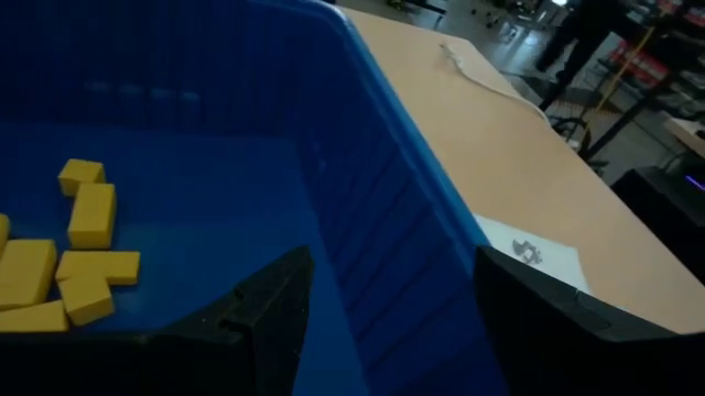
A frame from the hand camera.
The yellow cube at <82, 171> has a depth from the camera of 14.5 inches.
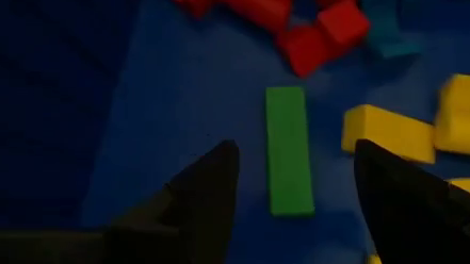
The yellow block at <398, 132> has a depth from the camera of 9.5 inches.
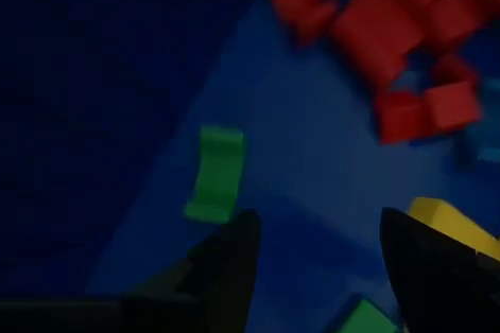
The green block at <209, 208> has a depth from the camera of 9.5 inches.
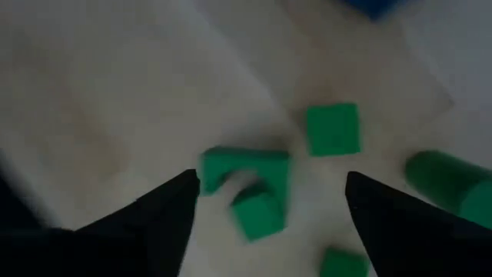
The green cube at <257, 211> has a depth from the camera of 6.5 inches.
